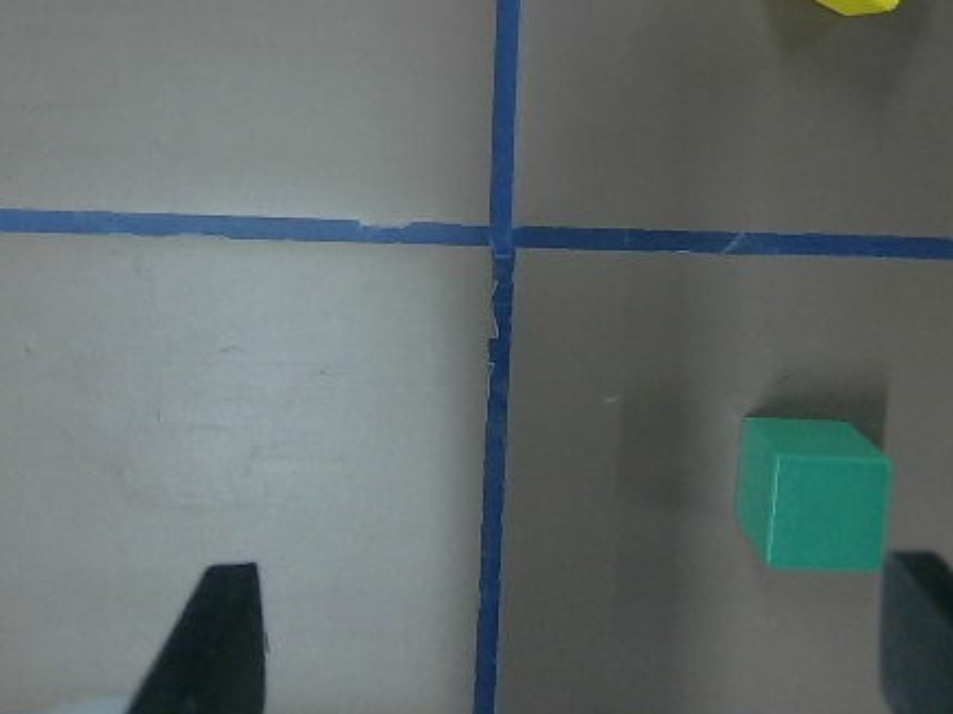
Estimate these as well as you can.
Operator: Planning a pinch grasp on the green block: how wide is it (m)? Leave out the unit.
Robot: 0.066
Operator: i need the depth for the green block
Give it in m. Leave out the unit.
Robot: 0.420
